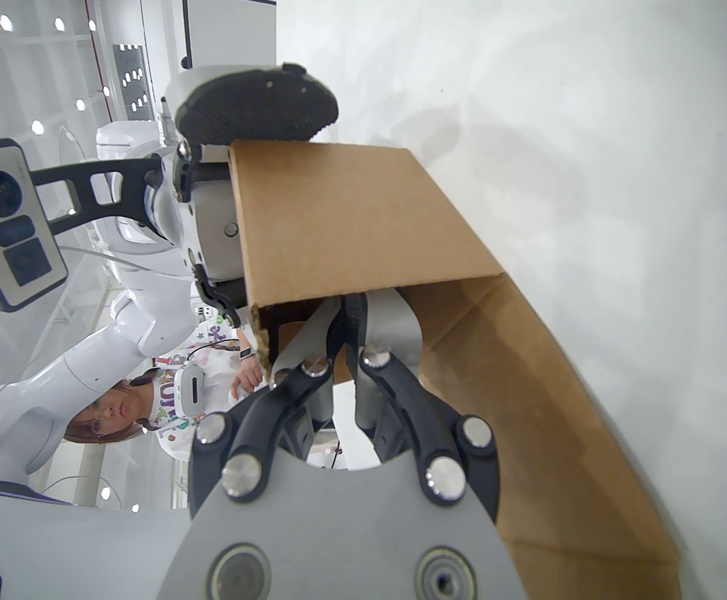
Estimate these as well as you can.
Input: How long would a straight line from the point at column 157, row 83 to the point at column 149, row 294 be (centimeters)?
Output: ~588.4 cm
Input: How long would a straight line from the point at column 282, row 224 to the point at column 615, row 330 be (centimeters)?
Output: ~9.3 cm
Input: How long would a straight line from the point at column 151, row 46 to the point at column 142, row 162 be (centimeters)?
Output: ~597.9 cm
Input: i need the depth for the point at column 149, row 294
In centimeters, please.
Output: 34.6 cm or so.
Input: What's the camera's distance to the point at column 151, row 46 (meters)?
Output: Around 3.827 m.
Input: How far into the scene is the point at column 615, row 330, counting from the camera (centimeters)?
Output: 6.0 cm, roughly.
